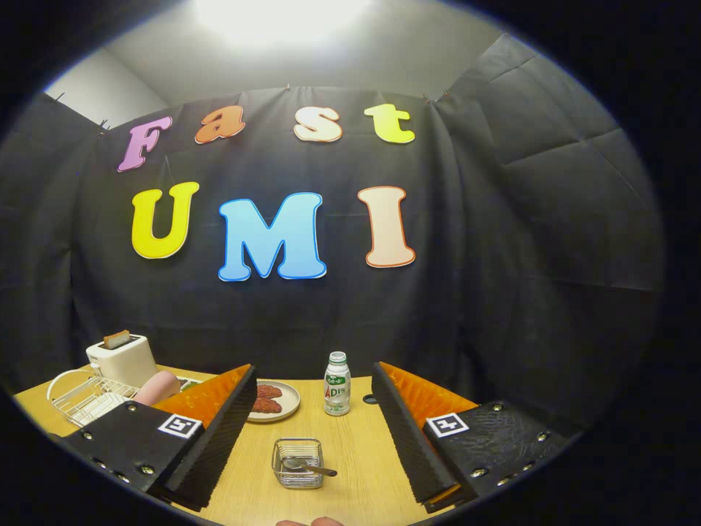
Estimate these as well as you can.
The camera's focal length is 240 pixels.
Q: At what distance from the camera does the surface at (x=322, y=395) appear?
A: The surface at (x=322, y=395) sits about 57.7 cm away.
Q: Give me the direct distance from the surface at (x=417, y=265) to the surface at (x=202, y=190).
A: Best guess: 80.1 cm.
Q: Which is more close to camera, the surface at (x=207, y=296) or the surface at (x=469, y=269)?
A: It's the surface at (x=207, y=296).
Q: The surface at (x=202, y=190) — depth?
A: It's 69.4 cm away.
Q: What is the depth value of the surface at (x=417, y=265)?
A: Depth: 77.1 cm.
Q: Compute the depth of the surface at (x=351, y=341) in camera coordinates.
A: It's 72.4 cm away.
